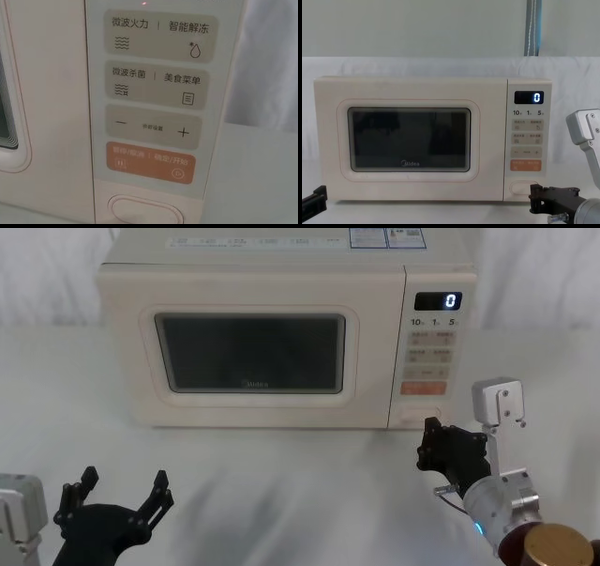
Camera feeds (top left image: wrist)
The actual length of the orange key at [151, 162] is close to 6 cm.
The z-distance from the camera to the orange key at [151, 162] is 18 cm.
